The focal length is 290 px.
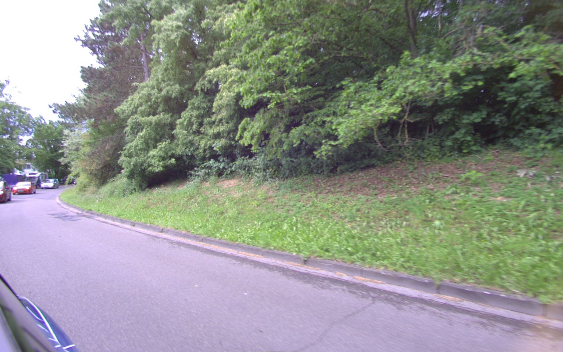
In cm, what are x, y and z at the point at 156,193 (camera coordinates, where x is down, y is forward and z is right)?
(93, 1517, -627)

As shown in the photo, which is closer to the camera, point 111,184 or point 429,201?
point 429,201

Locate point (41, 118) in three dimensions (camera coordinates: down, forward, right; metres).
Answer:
(-10.69, 57.01, -45.99)

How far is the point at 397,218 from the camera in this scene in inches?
230

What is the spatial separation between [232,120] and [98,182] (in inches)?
524

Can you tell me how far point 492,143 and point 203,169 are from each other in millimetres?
11174

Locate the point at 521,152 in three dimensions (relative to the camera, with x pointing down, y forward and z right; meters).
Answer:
(-0.53, 6.97, 5.83)

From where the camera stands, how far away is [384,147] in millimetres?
9465

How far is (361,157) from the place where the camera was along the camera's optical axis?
9.07 metres

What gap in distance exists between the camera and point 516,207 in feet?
15.9

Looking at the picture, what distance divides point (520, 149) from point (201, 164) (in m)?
11.0

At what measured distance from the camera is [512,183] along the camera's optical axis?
18.7 ft

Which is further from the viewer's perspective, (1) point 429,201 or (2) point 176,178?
(2) point 176,178

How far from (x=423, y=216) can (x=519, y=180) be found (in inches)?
87.4

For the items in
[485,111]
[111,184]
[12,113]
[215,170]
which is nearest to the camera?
[485,111]

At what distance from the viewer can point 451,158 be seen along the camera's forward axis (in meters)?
7.74

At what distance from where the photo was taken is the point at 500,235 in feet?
14.8

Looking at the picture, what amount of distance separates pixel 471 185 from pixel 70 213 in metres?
19.5

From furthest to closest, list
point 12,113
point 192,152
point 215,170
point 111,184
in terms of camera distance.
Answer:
point 12,113 > point 111,184 > point 192,152 > point 215,170

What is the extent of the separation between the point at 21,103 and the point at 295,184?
72790mm

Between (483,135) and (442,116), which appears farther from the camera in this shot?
(483,135)

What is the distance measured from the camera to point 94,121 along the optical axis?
61.1 ft

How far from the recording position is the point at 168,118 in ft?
48.3
